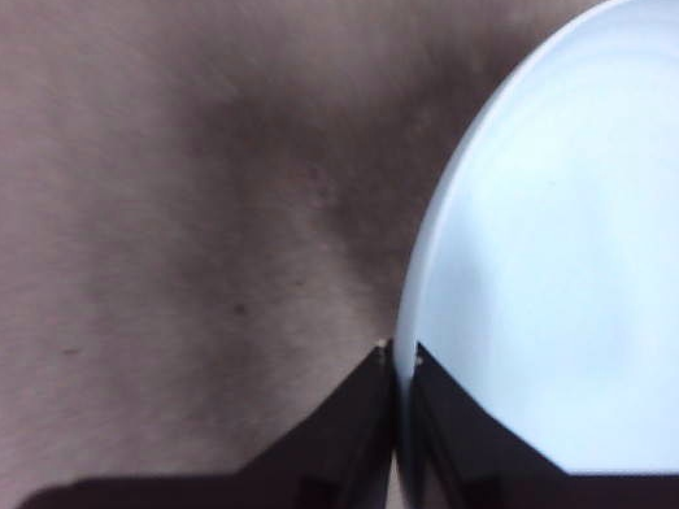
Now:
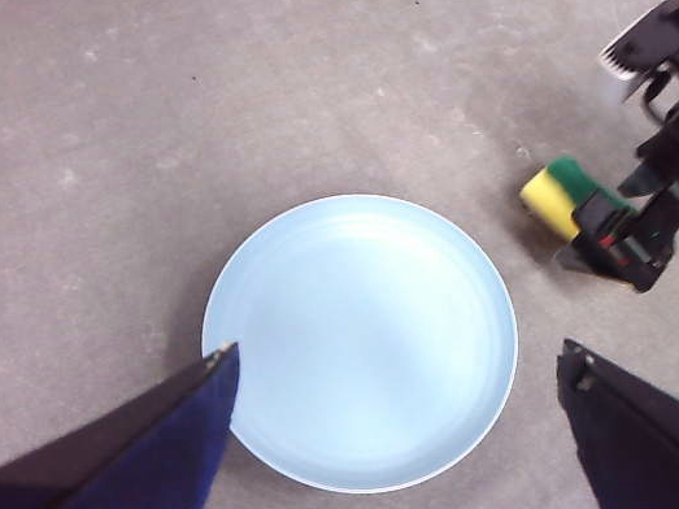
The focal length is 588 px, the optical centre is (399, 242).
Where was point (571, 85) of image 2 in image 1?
out of view
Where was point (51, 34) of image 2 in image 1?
out of view
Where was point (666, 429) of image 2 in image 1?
on the gripper
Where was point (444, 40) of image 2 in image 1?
out of view
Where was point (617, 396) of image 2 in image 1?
on the gripper
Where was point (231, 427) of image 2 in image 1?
on the gripper
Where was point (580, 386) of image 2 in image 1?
on the gripper
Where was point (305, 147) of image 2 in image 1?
out of view
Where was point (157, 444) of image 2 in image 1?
on the gripper
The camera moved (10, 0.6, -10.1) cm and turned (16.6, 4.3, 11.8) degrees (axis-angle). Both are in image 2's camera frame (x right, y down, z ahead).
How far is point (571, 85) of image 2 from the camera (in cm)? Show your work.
Match in image 1: out of view, so can't triangulate
Estimated depth ≈ 53.7 cm
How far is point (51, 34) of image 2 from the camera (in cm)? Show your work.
Match in image 1: out of view, so can't triangulate
Estimated depth ≈ 50.2 cm
